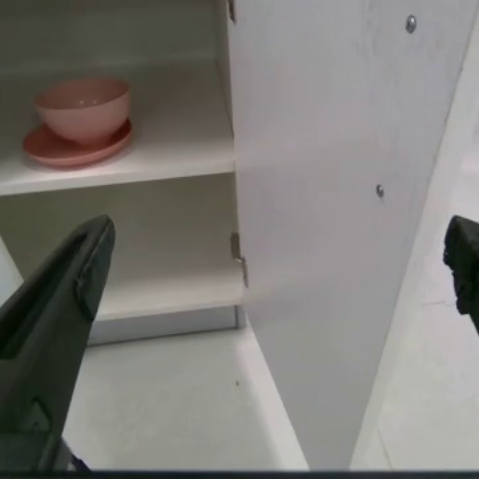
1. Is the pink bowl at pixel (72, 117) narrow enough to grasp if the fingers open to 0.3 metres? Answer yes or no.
yes
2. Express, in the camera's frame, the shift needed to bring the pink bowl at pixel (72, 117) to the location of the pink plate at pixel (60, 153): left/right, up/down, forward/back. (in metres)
left: 0.027 metres; down: 0.047 metres; forward: 0.022 metres
